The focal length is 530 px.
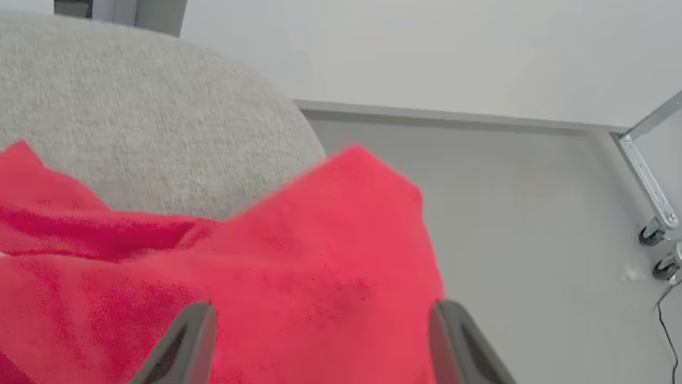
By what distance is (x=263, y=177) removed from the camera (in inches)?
10.98

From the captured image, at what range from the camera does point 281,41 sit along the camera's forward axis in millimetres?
684

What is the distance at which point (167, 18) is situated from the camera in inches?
21.66

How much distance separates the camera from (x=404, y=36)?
2.486 feet

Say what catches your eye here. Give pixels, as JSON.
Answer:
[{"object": "floor", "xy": [566, 270]}]

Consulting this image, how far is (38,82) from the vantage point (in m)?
0.256

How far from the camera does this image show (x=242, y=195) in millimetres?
271

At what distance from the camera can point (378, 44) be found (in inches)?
29.41

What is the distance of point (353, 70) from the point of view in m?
0.765
